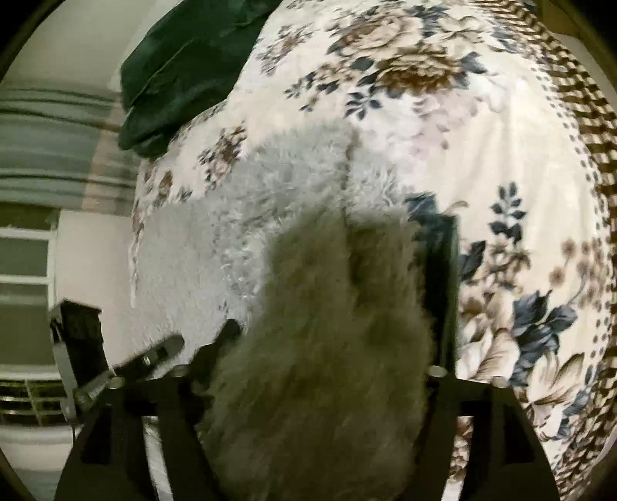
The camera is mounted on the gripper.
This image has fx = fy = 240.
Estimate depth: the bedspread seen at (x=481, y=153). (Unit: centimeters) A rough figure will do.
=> The depth is 23 centimeters.
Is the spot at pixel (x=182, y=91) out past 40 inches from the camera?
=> no
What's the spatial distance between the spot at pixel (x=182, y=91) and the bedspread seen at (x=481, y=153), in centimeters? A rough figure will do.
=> Somewhere around 86 centimeters.
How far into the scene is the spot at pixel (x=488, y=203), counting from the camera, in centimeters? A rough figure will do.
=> Its depth is about 23 centimeters.
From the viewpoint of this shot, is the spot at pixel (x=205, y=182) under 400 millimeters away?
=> no
